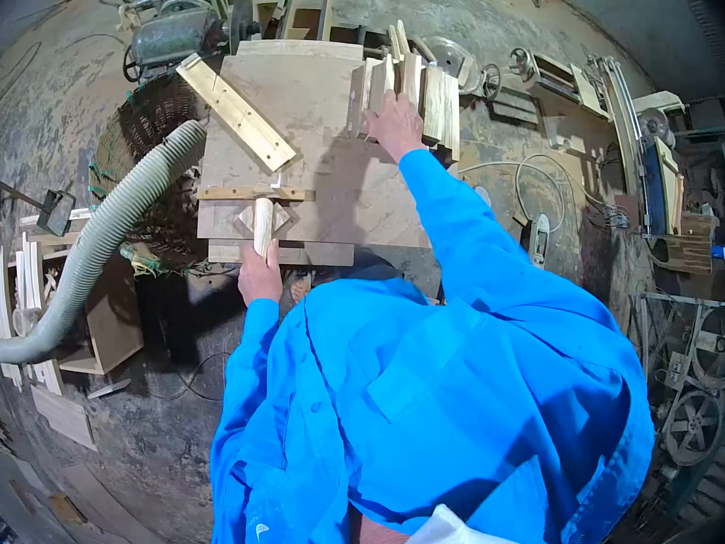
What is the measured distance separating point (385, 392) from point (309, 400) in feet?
0.27

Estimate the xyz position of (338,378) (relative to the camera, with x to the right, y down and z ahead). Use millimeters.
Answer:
(-24, 108, 280)

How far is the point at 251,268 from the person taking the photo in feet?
1.81

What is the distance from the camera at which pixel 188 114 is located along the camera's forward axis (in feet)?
3.30

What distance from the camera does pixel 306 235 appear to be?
62.1 cm

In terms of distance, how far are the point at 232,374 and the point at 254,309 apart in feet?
0.46

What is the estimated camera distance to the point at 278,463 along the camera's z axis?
215 mm

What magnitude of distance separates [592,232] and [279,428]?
8.321 ft

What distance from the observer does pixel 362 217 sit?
64.2 centimetres

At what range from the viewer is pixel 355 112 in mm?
616

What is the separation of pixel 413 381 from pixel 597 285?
254.7 centimetres

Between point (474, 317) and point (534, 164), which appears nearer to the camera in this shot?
point (474, 317)

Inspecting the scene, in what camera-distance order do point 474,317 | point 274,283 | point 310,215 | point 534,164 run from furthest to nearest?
1. point 534,164
2. point 310,215
3. point 274,283
4. point 474,317

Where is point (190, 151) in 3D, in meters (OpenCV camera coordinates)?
(-0.533, -0.383, 0.739)

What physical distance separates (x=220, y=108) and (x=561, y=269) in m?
2.21

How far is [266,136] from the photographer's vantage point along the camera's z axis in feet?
1.86

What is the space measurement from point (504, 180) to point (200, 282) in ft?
6.17

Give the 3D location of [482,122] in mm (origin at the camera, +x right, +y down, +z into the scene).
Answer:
(776, -952, 1575)

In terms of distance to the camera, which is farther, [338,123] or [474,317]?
[338,123]

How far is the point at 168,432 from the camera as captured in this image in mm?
1368

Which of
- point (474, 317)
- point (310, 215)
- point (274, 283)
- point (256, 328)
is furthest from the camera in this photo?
point (310, 215)

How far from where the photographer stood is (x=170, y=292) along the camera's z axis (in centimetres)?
122.5
